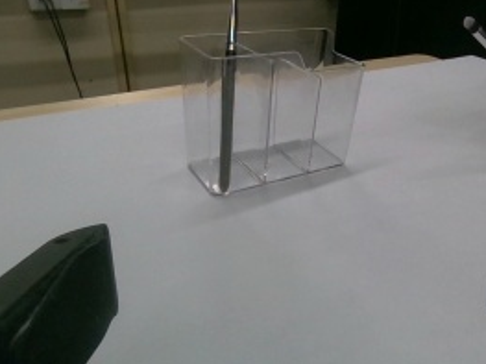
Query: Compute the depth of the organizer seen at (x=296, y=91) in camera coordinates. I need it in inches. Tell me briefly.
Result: Roughly 11.0 inches from the viewpoint.
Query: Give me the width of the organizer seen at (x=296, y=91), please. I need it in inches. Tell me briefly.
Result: Around 5.1 inches, I'd say.
